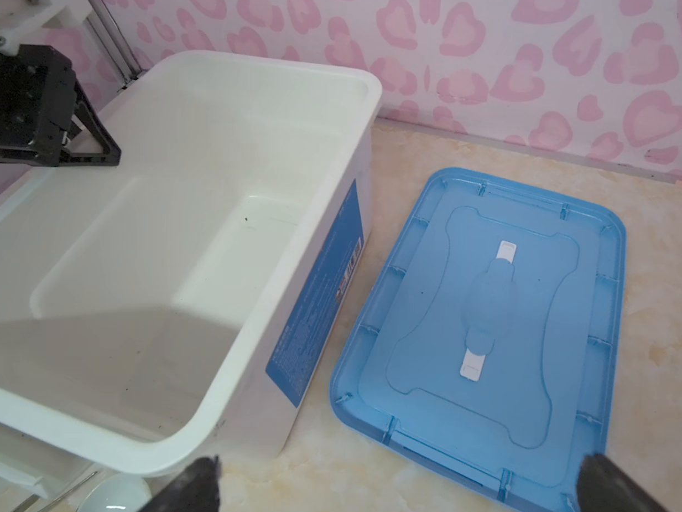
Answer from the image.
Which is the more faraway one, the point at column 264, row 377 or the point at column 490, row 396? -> point at column 490, row 396
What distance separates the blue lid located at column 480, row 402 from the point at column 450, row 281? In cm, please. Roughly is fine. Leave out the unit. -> 13
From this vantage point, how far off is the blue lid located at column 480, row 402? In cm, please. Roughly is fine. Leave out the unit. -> 33
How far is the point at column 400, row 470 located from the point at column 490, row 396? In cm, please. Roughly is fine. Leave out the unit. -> 10
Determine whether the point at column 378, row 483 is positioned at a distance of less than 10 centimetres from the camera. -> Nope.
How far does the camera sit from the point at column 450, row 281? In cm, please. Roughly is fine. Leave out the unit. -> 40
